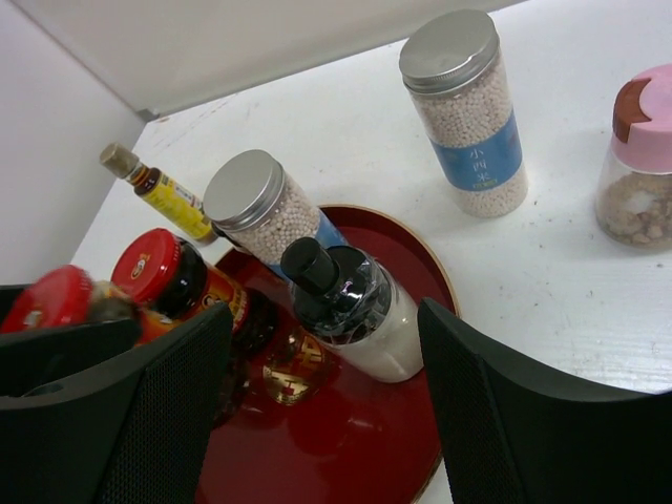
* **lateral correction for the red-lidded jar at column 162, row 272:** left 118 mm
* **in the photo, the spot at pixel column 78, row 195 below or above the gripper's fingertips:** above
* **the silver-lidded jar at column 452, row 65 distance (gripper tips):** 165 mm
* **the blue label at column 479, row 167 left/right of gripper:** right
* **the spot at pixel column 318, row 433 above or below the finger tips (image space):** below
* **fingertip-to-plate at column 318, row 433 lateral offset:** left 10 mm
